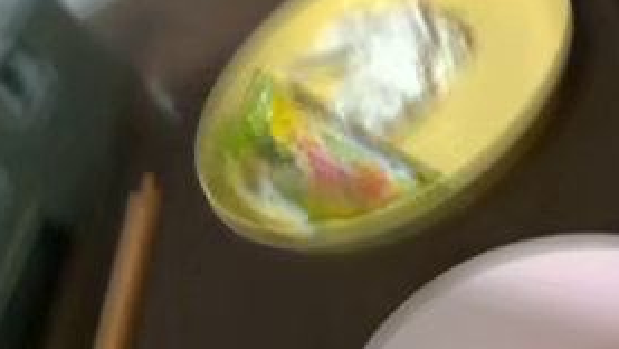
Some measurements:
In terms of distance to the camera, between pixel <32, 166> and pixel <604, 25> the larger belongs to pixel <32, 166>.
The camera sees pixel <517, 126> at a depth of 11 in.
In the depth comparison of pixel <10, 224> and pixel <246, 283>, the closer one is pixel <246, 283>.
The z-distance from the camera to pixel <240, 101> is 16 in.
